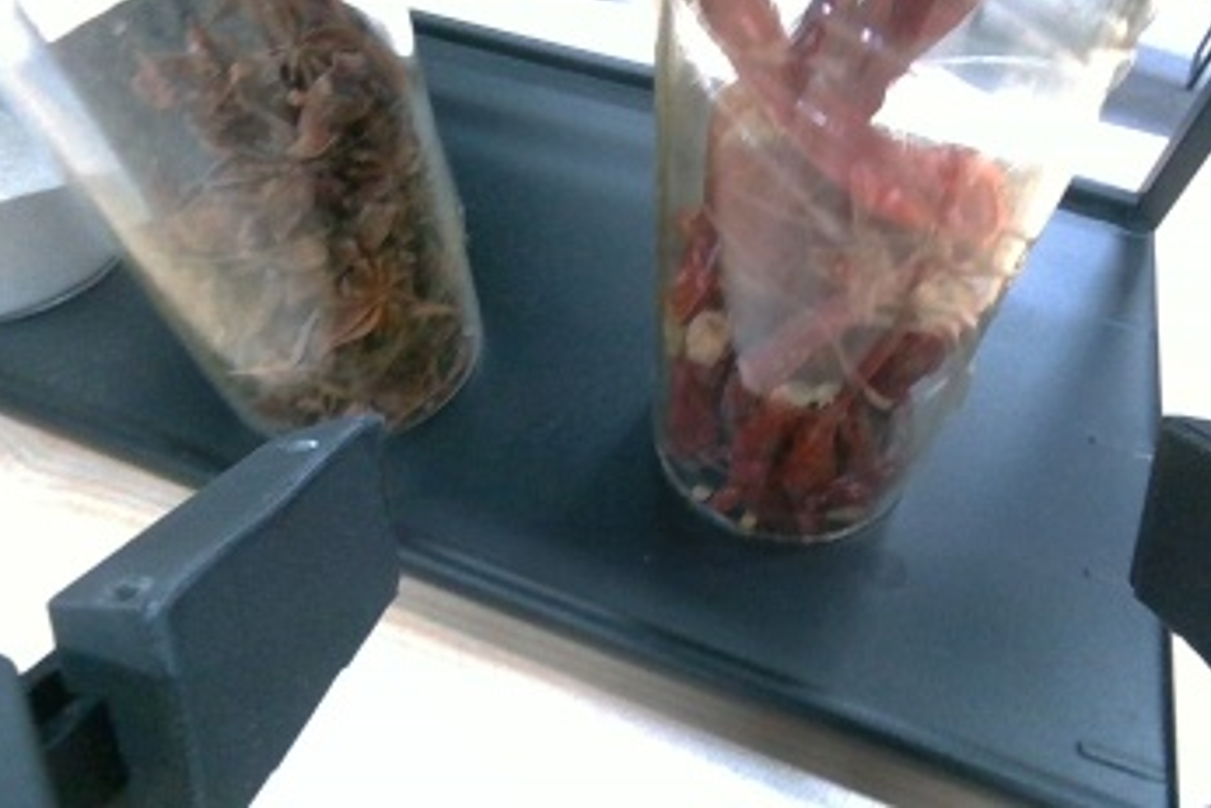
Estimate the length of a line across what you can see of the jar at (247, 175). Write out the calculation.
True size ~ 6.3 cm
Opposite edges: (131, 259), (413, 57)
Size in pixels = sqrt((413 - 131)**2 + (259 - 57)**2) = 347 px
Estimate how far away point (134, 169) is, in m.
0.123
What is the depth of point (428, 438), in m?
0.183
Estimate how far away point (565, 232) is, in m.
0.232
